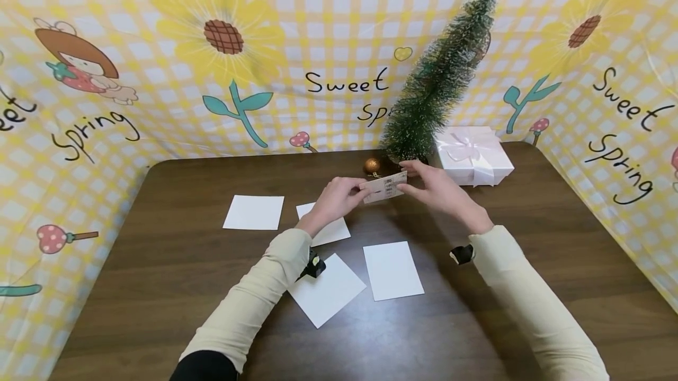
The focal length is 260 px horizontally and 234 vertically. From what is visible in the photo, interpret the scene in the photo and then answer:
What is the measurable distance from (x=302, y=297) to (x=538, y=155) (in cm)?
70.6

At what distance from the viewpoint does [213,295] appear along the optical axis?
1.473ft

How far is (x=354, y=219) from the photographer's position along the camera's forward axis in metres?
0.551

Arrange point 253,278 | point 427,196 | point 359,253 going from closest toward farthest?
point 253,278
point 427,196
point 359,253

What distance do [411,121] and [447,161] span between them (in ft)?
0.496

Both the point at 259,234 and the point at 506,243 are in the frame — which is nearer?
the point at 506,243

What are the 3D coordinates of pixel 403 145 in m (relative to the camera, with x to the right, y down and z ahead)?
(0.111, -0.103, 0.533)

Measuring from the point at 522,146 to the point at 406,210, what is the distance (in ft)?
1.385

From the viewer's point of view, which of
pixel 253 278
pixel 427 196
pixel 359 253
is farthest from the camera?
pixel 359 253

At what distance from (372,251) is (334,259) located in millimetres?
76

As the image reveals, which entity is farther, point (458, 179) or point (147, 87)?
point (458, 179)

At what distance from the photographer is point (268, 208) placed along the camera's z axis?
0.550 meters

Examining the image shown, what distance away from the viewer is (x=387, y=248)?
0.506 meters

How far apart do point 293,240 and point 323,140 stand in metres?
0.347

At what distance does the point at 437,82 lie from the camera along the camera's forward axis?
1.411 ft

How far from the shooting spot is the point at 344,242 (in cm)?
51.0

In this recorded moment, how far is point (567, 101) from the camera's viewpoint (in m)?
0.608

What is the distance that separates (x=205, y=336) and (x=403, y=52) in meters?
0.542

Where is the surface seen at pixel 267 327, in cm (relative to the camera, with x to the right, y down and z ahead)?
(-13.2, 24.5, 41.7)

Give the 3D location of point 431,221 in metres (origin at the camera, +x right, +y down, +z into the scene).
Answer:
(0.174, 0.073, 0.549)

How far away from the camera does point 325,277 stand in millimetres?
465

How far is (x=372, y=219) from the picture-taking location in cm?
54.9

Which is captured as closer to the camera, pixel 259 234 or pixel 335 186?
pixel 335 186
